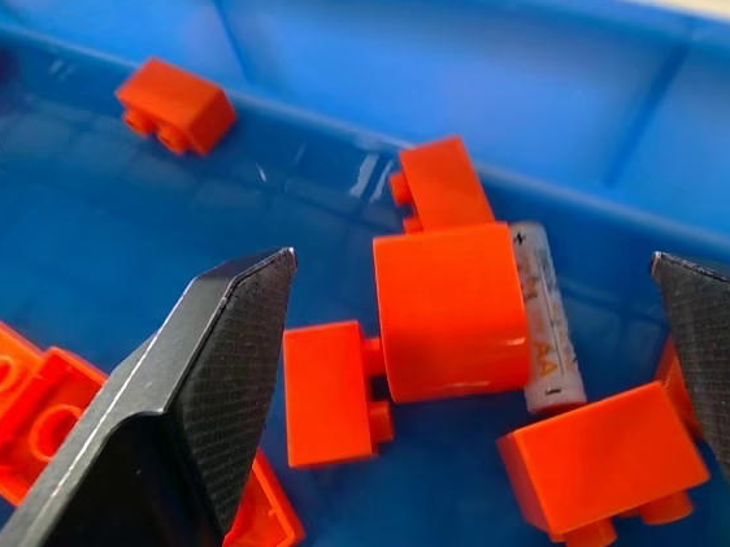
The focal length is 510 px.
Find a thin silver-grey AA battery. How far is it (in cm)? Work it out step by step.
Pixel: (547, 315)
Opposite edges: (521, 223), (558, 407)
Size in the image = √((558 - 521)² + (407 - 223)²) = 188 px
Physical size ≈ 5.0 cm
Distance = focal length · physical size / size in the image = 510 · 5.0 / 188 = 13.6 cm
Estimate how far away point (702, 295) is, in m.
0.087
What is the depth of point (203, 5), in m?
0.153
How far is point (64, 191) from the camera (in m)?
0.176
